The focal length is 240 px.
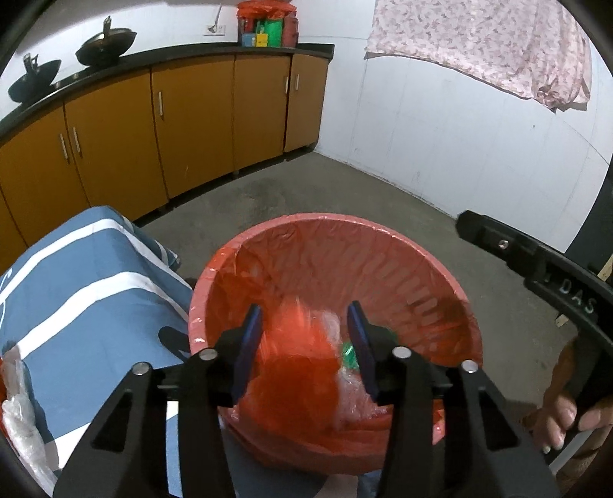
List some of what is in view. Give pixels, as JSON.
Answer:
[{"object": "blurred orange plastic bag", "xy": [303, 368]}, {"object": "blue-and-white striped cloth", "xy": [88, 307]}]

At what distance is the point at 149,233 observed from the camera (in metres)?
0.926

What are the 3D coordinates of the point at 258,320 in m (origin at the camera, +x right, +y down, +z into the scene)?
(-0.023, 0.035, 0.110)

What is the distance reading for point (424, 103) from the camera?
1036 millimetres

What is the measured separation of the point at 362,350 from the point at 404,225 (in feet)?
3.888

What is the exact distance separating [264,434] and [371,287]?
25.4cm

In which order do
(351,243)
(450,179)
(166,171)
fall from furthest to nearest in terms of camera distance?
(450,179) > (166,171) > (351,243)

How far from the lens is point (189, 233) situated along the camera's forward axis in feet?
3.147

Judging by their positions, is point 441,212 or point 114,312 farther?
point 441,212

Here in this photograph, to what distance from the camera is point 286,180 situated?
1347 mm

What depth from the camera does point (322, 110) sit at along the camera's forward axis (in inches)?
58.58

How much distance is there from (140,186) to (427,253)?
109.3cm

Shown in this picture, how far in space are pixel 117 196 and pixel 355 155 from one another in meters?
1.457

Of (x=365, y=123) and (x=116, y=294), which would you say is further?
(x=365, y=123)

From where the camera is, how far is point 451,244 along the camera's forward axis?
1.082 meters

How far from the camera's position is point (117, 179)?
28.45 inches

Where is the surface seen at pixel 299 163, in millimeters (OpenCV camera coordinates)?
(-47, -585, 1537)

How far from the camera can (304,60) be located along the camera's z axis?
1.084m
